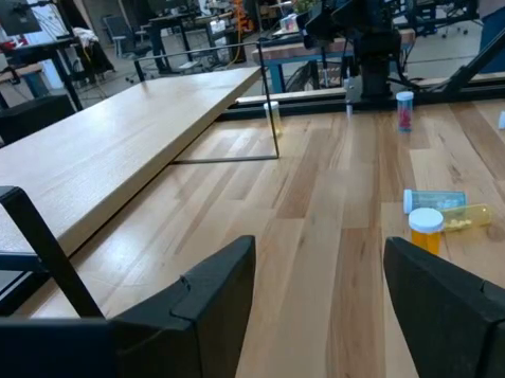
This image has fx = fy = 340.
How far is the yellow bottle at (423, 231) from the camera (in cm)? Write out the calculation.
Actual span ≈ 2.2 cm
Opposite edges: (411, 231), (440, 231)
Span in the image = 440 − 411 = 29 px
Depth = focal length × actual span ÷ span in the image = 340 × 2.2 ÷ 29 = 25.8 cm
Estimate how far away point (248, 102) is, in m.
0.81
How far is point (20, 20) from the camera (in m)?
3.33
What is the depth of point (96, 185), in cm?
21.9
